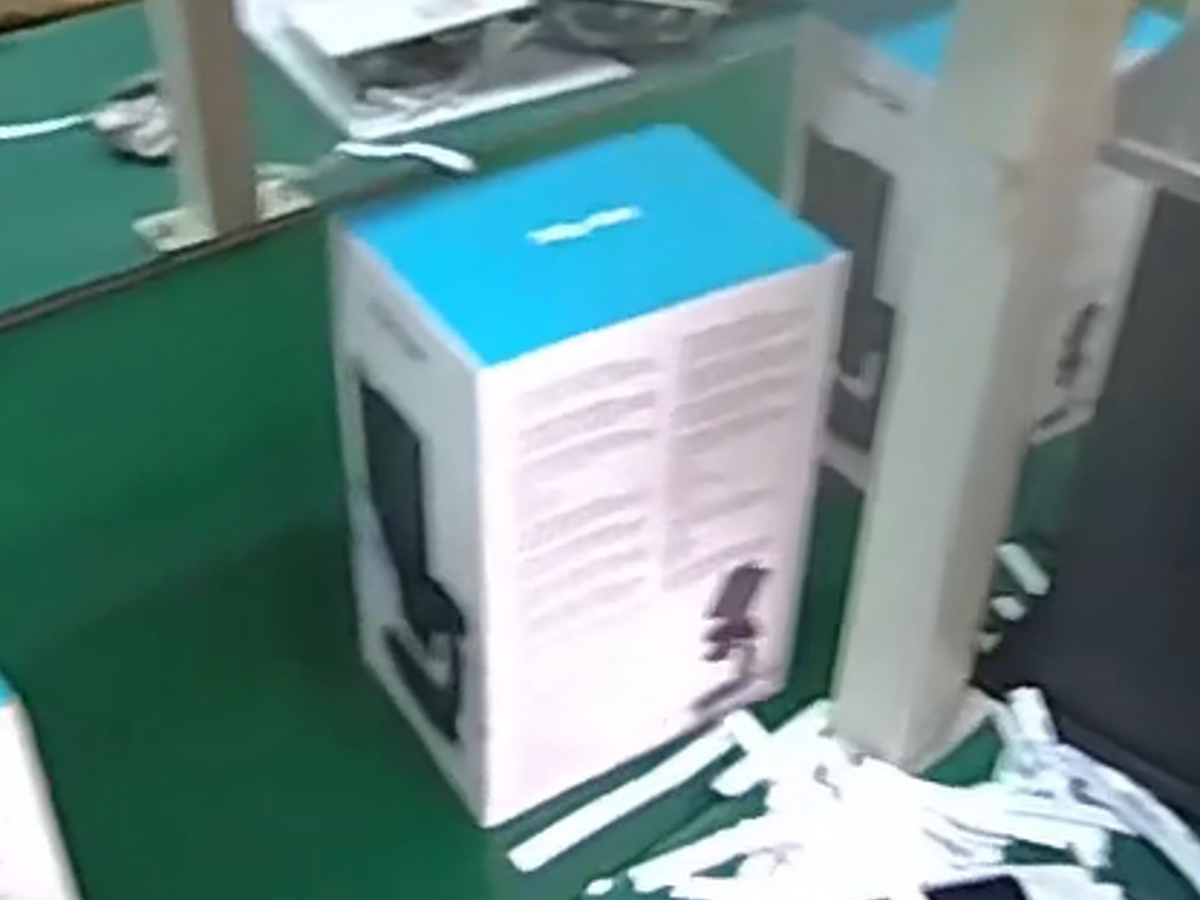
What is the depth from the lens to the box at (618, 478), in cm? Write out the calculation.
Opposite edges: (588, 142), (588, 783)
True size across the view: about 25.8 cm
Apparent size = 783 - 142 = 641 px
Focal length: about 1610 px
Distance = focal length * true size / apparent size = 1610 * 25.8 / 641 = 64.8 cm
